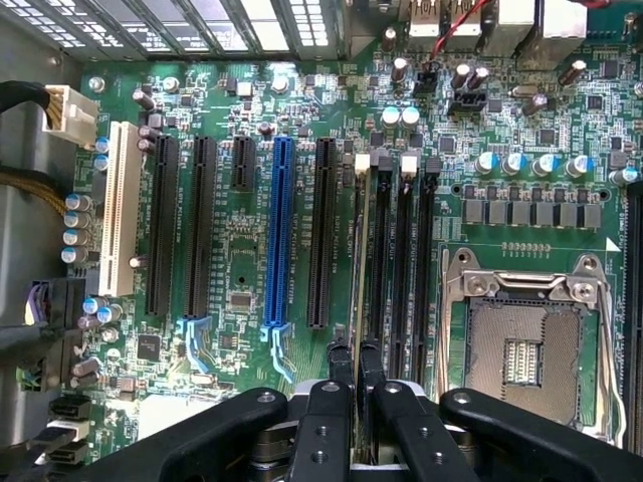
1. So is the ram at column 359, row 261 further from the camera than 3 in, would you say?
Yep
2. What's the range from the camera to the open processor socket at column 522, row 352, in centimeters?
Around 18.0 cm
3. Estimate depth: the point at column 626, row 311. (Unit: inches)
Around 7.0 in
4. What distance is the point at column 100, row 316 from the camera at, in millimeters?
Around 197 mm
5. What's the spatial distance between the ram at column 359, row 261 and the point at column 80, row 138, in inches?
Around 6.0 in
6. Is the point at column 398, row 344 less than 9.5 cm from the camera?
Nope
